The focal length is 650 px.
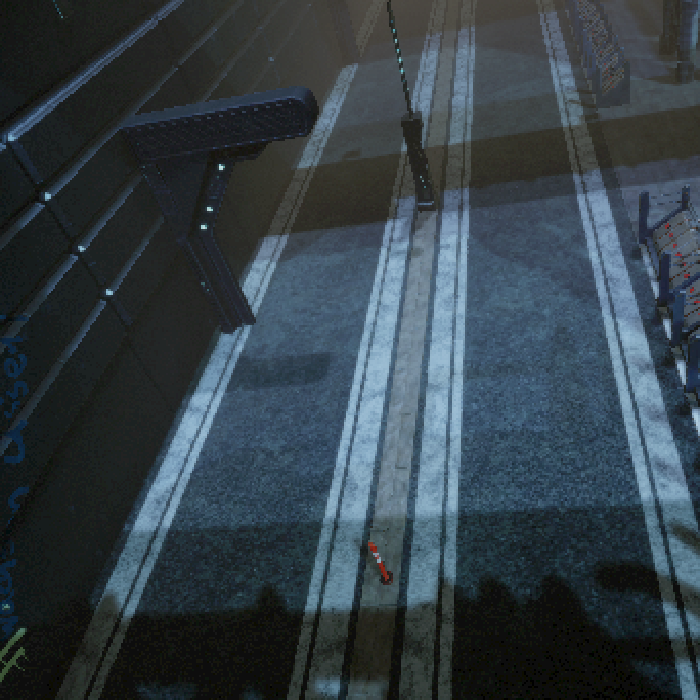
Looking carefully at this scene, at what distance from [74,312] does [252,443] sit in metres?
3.82

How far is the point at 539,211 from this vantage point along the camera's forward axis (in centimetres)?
1620

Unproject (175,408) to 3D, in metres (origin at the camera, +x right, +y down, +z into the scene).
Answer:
(-3.48, 1.22, 13.89)

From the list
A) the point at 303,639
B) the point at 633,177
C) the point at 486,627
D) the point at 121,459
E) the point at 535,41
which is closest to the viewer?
the point at 486,627

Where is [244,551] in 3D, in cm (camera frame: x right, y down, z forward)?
(-165, 329, 1083)

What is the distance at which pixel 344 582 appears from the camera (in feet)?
32.3

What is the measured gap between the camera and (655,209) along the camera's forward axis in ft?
49.0

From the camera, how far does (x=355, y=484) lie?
1123 cm

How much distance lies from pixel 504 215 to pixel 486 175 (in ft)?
8.00

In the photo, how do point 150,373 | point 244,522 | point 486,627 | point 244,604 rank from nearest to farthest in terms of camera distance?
point 486,627 < point 244,604 < point 244,522 < point 150,373

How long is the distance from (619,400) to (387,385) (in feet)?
14.4

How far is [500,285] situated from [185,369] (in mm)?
7057

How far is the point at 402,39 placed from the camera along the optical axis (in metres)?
29.9

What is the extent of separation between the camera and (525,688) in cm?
793

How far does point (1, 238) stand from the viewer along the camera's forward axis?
32.7 feet

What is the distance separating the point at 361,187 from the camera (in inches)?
777

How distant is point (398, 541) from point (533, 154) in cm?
1295

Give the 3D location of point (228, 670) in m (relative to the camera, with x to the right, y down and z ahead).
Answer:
(-1.66, 4.51, 9.34)

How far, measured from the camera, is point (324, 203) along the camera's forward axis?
64.1 ft

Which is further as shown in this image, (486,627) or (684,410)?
(684,410)

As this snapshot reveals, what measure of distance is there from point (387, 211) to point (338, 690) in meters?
12.7

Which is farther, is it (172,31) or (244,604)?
(172,31)

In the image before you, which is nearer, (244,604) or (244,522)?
(244,604)
